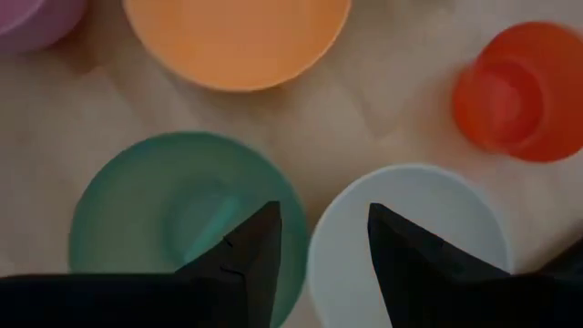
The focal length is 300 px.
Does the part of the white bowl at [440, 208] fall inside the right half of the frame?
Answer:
Yes
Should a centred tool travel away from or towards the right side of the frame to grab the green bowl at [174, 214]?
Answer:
Away from
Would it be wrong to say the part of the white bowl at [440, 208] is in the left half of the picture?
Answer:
Yes
